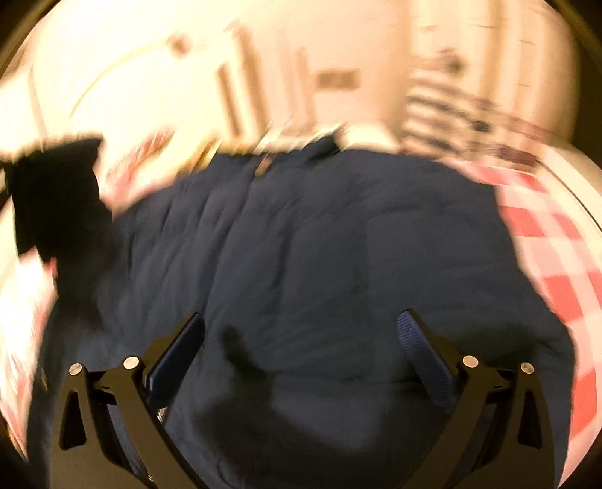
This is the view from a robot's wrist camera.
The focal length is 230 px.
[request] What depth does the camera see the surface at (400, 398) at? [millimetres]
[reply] 92 mm
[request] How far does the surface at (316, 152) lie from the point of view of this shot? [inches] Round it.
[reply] 11 in
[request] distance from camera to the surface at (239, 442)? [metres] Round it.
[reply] 0.09 m
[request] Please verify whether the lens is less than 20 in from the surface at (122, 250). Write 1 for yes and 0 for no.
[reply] 1
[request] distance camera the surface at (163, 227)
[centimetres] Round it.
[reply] 24 cm
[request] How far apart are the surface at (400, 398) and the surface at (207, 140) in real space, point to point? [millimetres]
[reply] 1075 mm
